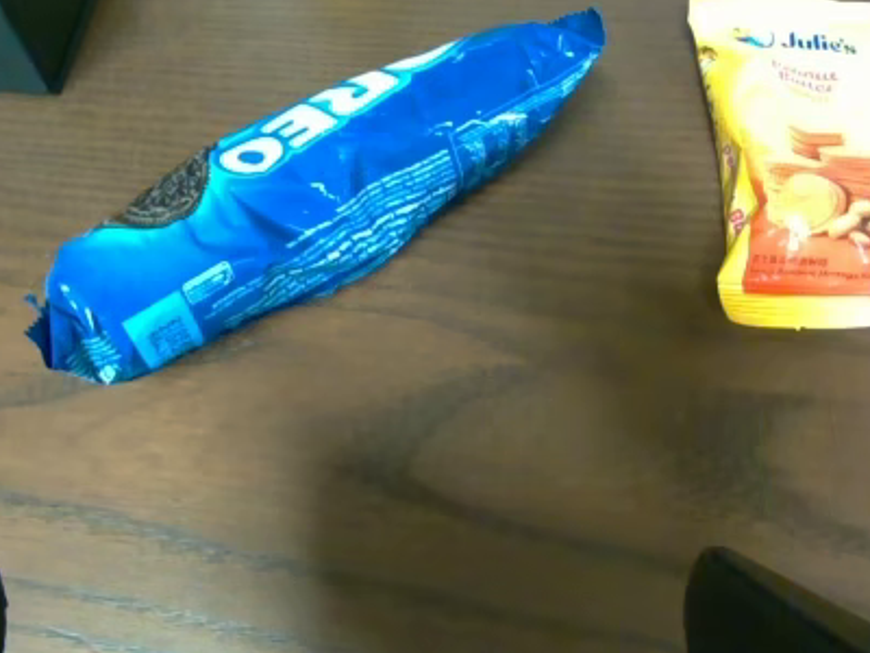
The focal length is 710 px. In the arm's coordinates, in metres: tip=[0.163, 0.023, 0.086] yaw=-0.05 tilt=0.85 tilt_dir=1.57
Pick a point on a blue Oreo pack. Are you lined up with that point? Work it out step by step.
Blue Oreo pack: pixel (294, 205)
Going straight down, the gripper lands at: (355, 634)
Offset right in the picture ≈ -0.016 m
Offset up in the picture ≈ 0.106 m
Picture right, in the arm's axes = (cos(yaw), sin(yaw)) = (cos(-0.05), sin(-0.05)) = (0.999, -0.050)
Picture up, in the arm's axes = (-sin(yaw), cos(yaw)) = (0.050, 0.999)
Move = offset right × picture right + offset up × picture up = -0.016 × (0.999, -0.050) + 0.106 × (0.050, 0.999) = (-0.011, 0.107) m
Goal = tip + move = (0.163, 0.023) + (-0.011, 0.107) = (0.152, 0.130) m
Length of the move = √((-0.011)² + 0.107²) = 0.108 m
Lined up (within 0.02 m)? 0.108 ≥ 0.02, so no
